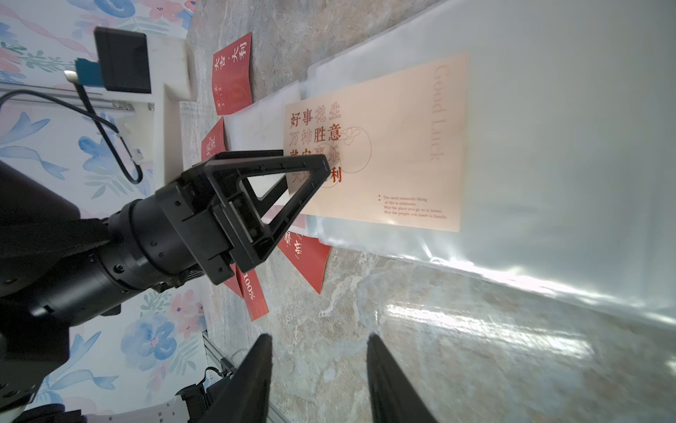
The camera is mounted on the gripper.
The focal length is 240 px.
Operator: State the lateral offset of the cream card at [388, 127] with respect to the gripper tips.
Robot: Right by 0.044m.
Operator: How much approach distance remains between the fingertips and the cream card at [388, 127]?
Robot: Approx. 0.110m.
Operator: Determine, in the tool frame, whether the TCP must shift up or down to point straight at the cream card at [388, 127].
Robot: Up.
